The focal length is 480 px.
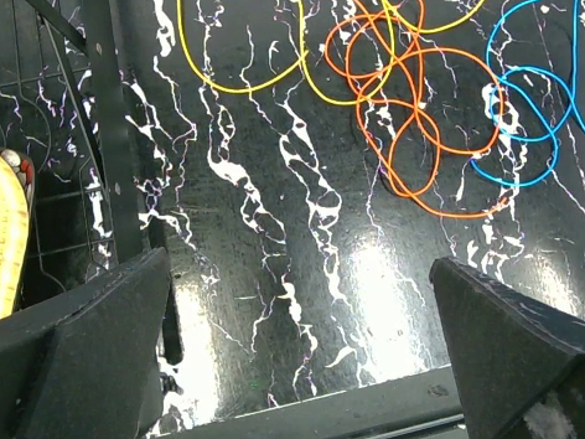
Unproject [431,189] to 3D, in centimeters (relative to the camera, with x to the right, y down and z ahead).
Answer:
(10.7, -2.3, 36.5)

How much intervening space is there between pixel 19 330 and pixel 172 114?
30.4 centimetres

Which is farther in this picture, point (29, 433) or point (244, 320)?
point (244, 320)

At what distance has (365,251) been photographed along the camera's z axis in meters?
0.360

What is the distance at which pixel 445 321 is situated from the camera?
14.0 centimetres

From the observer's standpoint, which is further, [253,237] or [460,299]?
[253,237]

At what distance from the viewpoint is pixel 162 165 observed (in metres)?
0.364

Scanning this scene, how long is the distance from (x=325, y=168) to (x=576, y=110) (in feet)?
0.682

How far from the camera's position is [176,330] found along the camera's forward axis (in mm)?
352

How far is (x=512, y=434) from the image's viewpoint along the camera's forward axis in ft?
0.320

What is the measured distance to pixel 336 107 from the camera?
0.371 metres

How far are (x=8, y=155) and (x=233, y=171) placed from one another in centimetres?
14.7

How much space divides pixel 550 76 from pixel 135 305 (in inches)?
15.02

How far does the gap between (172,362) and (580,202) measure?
33.1 centimetres

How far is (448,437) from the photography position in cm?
34.6

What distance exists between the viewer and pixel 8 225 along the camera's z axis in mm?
301

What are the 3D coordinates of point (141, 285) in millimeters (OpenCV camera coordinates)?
(-38, 17, 123)

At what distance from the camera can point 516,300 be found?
10.5cm

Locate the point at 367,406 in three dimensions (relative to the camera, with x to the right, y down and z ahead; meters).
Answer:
(0.055, 0.136, 0.353)

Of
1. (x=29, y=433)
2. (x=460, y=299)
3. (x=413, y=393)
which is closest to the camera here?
(x=29, y=433)

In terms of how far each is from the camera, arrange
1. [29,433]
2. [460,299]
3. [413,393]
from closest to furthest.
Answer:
1. [29,433]
2. [460,299]
3. [413,393]

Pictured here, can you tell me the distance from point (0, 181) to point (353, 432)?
11.51 inches
